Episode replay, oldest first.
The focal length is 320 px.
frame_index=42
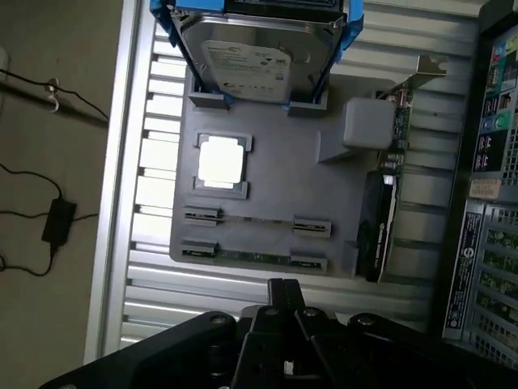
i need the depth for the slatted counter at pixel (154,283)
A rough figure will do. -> about 343 mm
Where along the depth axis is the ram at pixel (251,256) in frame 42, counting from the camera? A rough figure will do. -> about 330 mm
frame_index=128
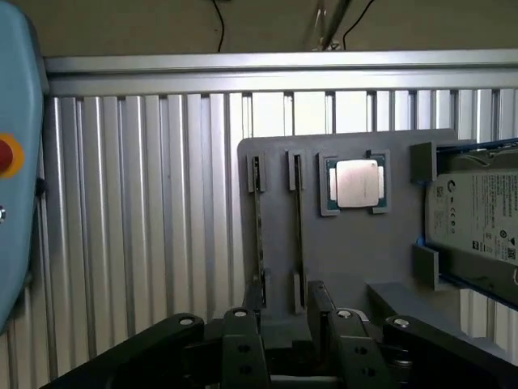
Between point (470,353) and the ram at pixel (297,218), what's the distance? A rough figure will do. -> about 221 mm
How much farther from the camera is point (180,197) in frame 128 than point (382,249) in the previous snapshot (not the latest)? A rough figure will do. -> 54 mm
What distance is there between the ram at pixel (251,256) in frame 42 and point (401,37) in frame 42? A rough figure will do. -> about 273 mm
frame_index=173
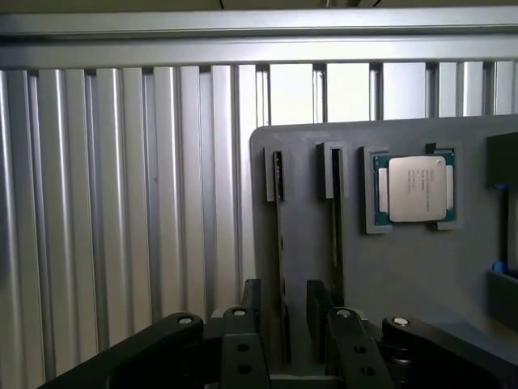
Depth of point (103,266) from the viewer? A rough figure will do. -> about 228 mm
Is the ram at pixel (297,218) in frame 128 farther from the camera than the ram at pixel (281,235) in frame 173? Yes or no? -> yes
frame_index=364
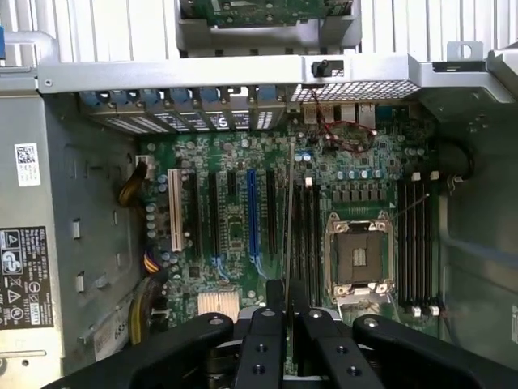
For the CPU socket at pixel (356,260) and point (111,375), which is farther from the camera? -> the CPU socket at pixel (356,260)
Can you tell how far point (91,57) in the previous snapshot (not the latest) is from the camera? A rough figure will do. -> about 221 mm
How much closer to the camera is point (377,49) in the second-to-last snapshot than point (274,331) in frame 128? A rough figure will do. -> 74 mm
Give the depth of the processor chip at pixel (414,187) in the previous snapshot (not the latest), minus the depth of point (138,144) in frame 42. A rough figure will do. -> -130 mm
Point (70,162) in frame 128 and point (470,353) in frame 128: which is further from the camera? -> point (70,162) in frame 128
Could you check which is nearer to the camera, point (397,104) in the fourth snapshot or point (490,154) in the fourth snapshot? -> point (490,154) in the fourth snapshot
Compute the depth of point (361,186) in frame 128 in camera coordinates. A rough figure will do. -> about 286 mm
